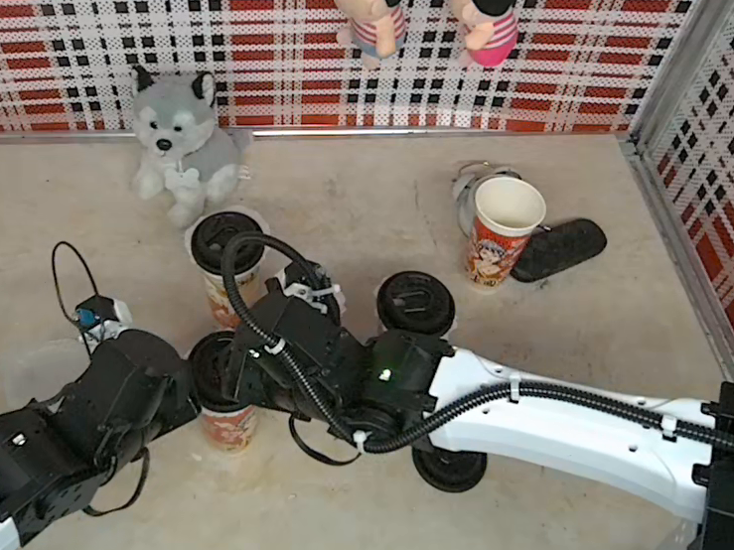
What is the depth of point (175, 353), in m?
0.604
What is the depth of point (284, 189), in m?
1.174
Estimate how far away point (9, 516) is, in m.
0.494
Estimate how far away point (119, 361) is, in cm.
55.9
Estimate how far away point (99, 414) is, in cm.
56.4
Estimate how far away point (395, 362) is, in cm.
55.6
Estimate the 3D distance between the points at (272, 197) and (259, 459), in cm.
41.8
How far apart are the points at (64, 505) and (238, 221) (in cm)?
43.8
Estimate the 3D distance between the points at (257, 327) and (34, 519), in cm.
20.7
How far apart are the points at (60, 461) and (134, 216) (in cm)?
63.4
